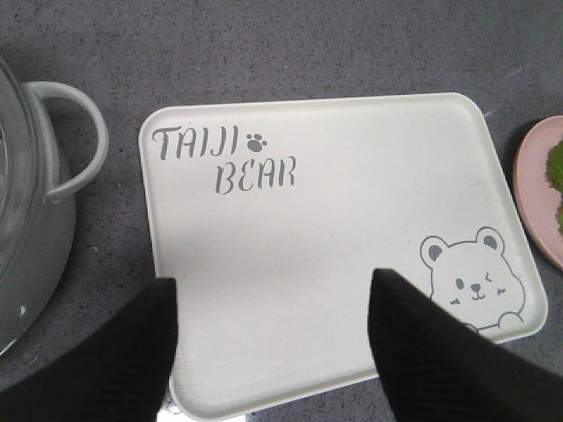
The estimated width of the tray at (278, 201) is 263 mm.
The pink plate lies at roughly 486 mm from the camera.
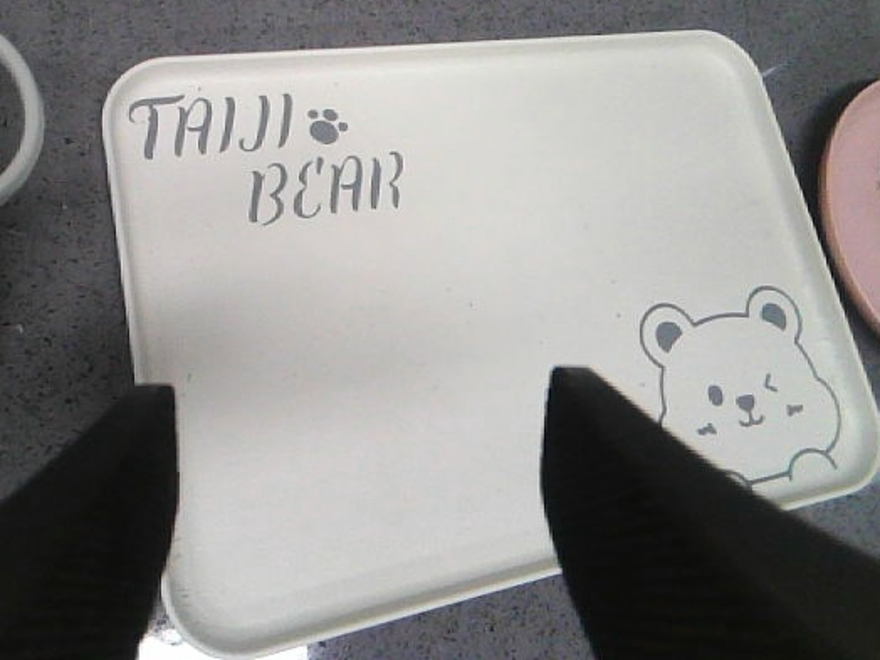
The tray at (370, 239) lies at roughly 403 mm from the camera.
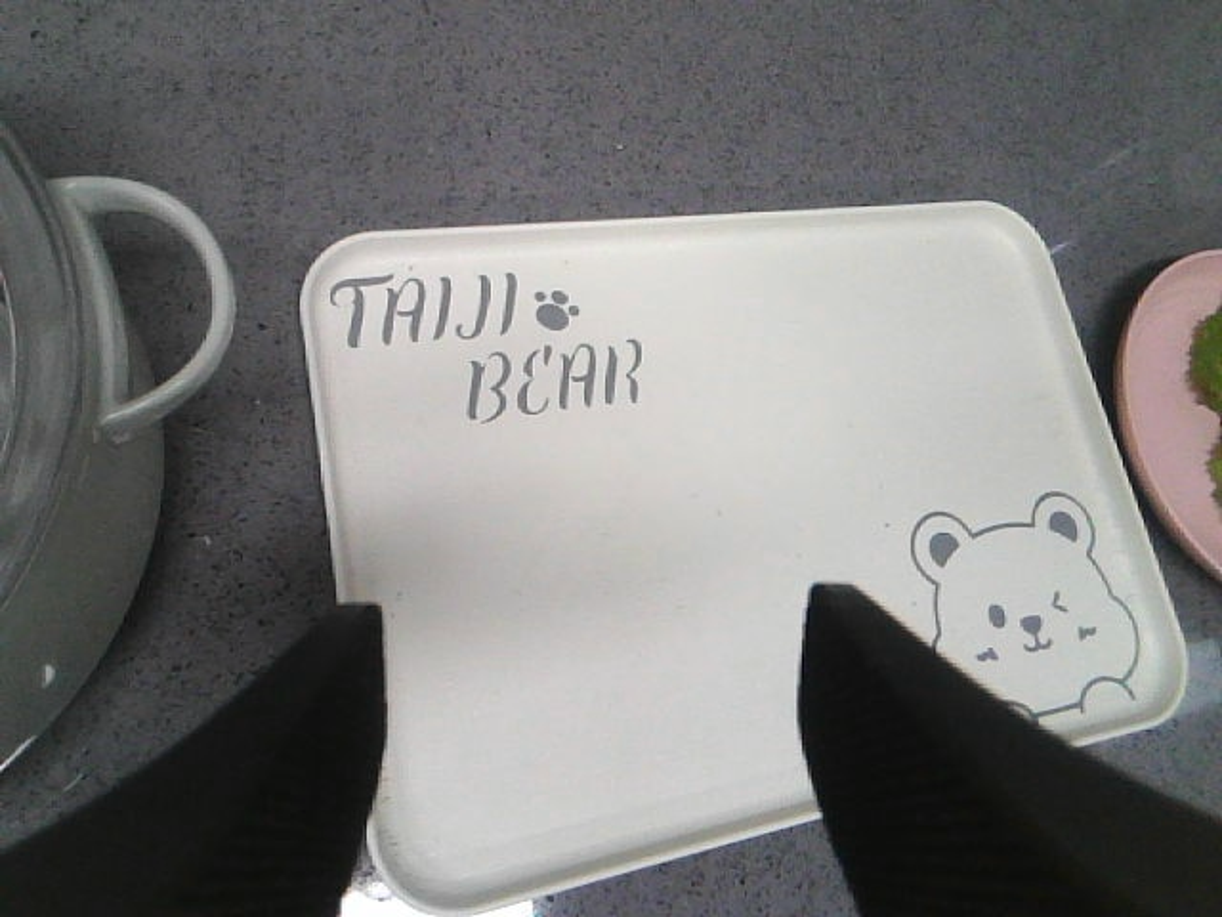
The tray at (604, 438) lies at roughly 403 mm from the camera.
